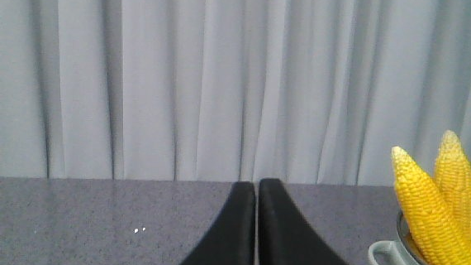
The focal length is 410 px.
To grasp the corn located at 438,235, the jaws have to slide right.
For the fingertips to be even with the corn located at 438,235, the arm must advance 0.220 metres.
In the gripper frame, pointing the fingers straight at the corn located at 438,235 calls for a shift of 0.180 metres right and 0.195 metres down.
